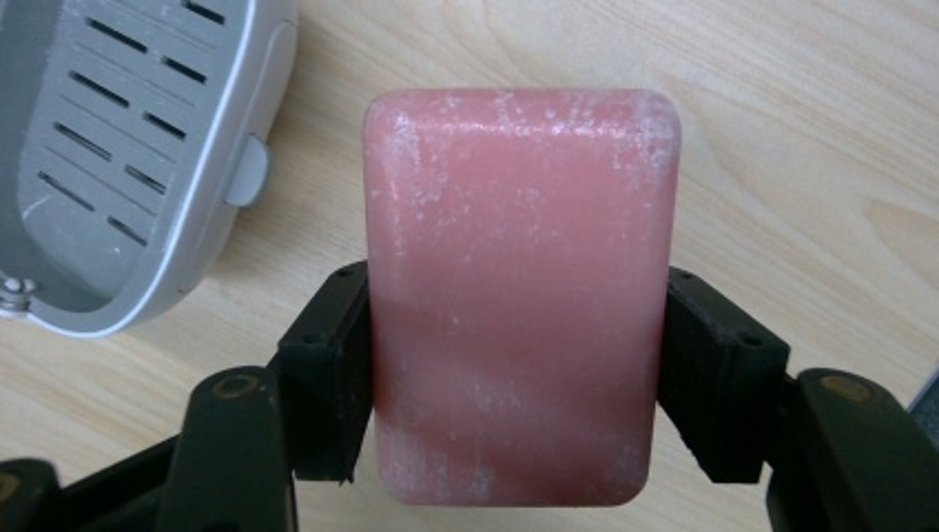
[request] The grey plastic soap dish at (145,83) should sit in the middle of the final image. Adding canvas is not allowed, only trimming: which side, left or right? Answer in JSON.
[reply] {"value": "right"}
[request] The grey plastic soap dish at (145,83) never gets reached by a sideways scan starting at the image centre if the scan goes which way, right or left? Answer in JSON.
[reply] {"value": "right"}
